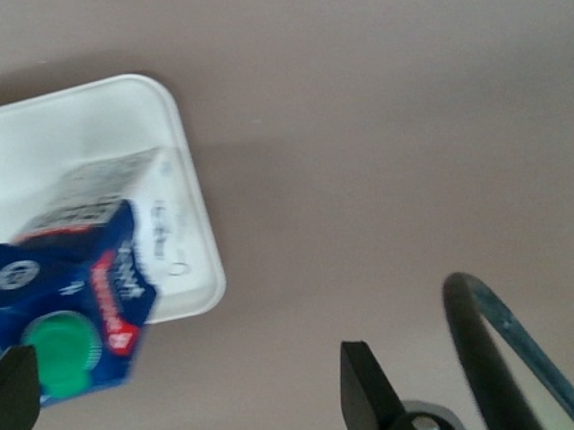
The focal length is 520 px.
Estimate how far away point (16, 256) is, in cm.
26.6
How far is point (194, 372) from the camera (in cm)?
49.8
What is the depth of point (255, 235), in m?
0.446
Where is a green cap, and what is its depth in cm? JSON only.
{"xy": [65, 340], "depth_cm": 22.9}
